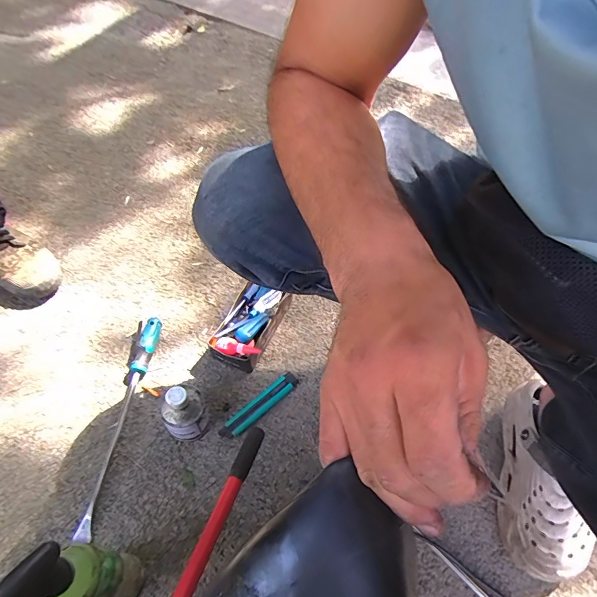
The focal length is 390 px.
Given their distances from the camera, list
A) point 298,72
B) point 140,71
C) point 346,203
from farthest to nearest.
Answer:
point 140,71
point 298,72
point 346,203

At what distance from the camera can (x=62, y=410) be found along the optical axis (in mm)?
604

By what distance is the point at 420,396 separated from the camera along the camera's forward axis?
0.163 metres

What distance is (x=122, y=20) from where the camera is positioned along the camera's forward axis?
1.590 meters

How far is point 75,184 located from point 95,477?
0.692m

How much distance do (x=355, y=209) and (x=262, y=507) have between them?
0.470 metres

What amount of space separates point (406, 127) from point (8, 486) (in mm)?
702

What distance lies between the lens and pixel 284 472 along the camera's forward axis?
1.903 ft

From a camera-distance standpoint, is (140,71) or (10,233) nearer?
(10,233)

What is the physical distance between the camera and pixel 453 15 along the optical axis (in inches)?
9.42

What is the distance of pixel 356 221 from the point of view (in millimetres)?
259

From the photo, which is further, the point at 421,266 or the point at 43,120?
the point at 43,120

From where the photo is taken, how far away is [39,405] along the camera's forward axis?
610mm

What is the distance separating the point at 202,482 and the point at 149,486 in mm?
78

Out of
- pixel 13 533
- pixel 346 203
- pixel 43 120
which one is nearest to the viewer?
pixel 346 203

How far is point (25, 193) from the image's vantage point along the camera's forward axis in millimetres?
891

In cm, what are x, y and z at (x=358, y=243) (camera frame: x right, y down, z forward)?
(3.7, -3.2, 24.8)

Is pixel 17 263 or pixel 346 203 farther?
pixel 17 263

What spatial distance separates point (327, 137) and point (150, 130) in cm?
94.0

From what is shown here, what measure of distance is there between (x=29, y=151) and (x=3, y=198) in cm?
17.6

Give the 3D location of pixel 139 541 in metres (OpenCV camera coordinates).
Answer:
(-0.220, 0.337, 0.507)

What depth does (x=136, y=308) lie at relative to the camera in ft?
2.431

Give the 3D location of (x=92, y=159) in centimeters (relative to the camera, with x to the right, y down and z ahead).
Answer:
(-50.5, -33.3, 101.0)
